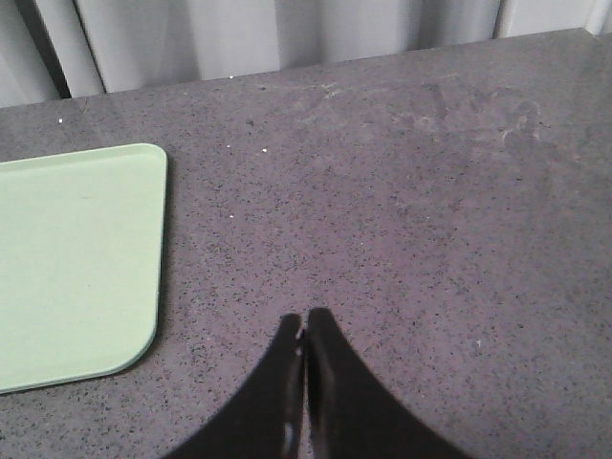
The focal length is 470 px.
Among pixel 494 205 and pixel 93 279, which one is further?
pixel 494 205

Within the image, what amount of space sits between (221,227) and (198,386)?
0.152 meters

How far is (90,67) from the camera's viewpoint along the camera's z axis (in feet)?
1.946

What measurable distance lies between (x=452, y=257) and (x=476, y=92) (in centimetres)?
25.7

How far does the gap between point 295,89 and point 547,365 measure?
1.358 feet

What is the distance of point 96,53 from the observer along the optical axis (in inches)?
22.90

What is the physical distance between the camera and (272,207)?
0.452 meters

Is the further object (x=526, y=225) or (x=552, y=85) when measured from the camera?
(x=552, y=85)

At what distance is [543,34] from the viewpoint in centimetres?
64.2

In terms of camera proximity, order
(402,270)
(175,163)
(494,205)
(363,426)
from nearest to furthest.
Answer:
(363,426) → (402,270) → (494,205) → (175,163)

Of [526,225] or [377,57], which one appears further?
[377,57]

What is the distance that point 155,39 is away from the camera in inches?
23.25

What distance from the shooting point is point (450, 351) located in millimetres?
340

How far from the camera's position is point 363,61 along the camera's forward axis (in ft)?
2.057

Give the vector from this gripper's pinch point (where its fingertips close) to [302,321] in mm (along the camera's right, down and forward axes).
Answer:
(-3, 43, 225)

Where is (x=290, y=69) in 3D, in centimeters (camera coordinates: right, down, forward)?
(-1.7, -19.8, 62.8)

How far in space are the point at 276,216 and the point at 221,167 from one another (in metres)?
0.097

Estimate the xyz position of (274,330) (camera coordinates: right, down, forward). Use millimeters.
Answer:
(-22, 86, 360)

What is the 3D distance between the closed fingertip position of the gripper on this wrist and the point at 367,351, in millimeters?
240

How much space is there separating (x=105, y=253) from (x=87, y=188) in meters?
0.097

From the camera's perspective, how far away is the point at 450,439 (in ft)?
0.984

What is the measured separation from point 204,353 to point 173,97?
36.5 cm

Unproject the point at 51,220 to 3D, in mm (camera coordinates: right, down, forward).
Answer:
(-241, 2, 454)

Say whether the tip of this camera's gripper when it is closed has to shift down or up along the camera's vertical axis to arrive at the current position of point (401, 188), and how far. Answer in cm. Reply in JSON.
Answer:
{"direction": "up", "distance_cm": 6.1}

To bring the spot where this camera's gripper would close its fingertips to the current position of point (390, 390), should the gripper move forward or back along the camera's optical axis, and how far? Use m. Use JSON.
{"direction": "forward", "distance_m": 0.207}

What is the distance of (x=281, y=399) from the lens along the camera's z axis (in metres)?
0.076

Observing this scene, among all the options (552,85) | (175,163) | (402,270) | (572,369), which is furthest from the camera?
(552,85)
